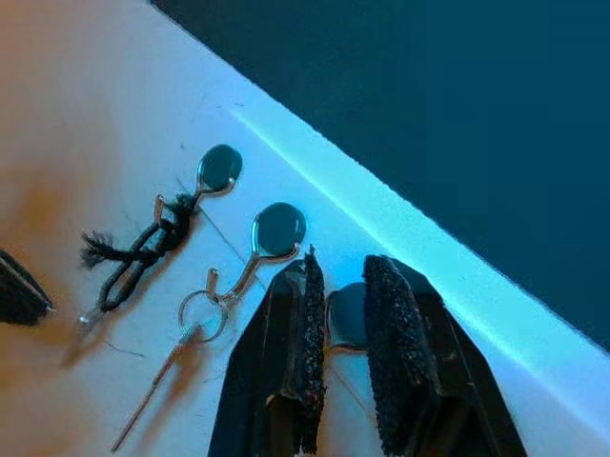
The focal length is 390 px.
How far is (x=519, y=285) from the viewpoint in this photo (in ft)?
0.338

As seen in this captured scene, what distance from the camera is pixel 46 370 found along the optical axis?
0.580ft

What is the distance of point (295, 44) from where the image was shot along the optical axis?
16.6 cm

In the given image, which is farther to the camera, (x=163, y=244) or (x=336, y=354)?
(x=163, y=244)

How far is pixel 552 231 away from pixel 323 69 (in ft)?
0.334

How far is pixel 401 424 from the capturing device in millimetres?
73

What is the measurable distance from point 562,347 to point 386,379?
48 mm

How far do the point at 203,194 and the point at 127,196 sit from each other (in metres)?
0.051

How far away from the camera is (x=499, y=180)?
113mm

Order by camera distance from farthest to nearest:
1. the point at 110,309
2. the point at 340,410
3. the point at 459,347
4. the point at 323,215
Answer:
the point at 110,309
the point at 323,215
the point at 340,410
the point at 459,347

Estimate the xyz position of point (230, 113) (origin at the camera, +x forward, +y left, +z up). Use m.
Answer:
(0.170, 0.033, 0.049)

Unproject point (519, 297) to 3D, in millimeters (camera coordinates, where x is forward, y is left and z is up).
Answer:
(103, -58, -20)

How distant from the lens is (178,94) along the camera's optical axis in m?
0.192

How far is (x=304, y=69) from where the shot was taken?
15.9 centimetres

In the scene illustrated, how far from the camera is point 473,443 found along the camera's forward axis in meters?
0.063

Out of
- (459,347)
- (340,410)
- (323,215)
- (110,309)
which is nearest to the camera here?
(459,347)

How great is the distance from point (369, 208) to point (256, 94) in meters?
0.076

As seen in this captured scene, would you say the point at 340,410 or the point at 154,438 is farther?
the point at 154,438

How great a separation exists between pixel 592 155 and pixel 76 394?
0.680 feet

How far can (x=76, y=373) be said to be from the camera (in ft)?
0.548

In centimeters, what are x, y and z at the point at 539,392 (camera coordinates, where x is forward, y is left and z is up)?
(9.4, -5.7, -4.1)

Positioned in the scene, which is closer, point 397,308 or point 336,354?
point 397,308

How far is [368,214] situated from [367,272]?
0.082ft
